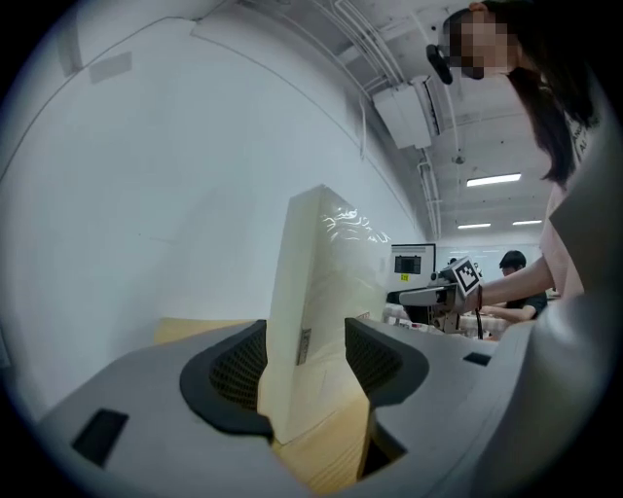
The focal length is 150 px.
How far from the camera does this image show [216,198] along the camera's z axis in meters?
0.457

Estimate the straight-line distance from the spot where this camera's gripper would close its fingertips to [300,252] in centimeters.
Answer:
6.3

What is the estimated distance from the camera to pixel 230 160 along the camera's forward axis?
1.568ft

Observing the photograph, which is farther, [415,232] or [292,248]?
[415,232]

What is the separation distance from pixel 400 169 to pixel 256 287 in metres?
2.744

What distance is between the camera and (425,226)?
12.943 feet

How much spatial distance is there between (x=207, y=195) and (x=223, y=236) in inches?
6.26

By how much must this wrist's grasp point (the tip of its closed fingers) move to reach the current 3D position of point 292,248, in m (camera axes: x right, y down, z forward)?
(-0.028, -0.053, 0.044)

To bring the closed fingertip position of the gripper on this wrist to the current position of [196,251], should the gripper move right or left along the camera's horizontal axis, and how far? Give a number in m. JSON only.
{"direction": "left", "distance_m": 0.390}

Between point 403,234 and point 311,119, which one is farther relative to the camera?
point 403,234

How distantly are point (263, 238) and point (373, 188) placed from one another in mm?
1201

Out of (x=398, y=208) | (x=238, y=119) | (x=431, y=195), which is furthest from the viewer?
(x=431, y=195)

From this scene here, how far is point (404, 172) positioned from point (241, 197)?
2.877 m

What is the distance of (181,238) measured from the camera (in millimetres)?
379

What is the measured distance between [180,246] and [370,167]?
5.151ft

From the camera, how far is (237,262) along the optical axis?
1.701ft

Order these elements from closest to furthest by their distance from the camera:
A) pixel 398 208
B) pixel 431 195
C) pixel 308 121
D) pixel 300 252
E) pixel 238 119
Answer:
pixel 300 252, pixel 238 119, pixel 308 121, pixel 398 208, pixel 431 195

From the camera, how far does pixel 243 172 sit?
522mm

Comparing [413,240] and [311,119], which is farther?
[413,240]

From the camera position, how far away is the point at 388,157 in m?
1.753

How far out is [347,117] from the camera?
107.0 cm

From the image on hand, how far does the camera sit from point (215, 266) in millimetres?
462

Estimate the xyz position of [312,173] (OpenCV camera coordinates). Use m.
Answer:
(0.008, -0.429, 0.788)

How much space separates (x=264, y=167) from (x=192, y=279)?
20.82 inches

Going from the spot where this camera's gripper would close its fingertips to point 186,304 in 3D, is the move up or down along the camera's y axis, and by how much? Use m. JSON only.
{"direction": "down", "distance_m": 0.136}

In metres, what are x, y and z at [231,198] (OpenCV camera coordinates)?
(-0.301, -0.186, 0.496)

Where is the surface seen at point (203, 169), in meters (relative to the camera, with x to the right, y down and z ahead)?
(-0.380, -0.278, 0.414)
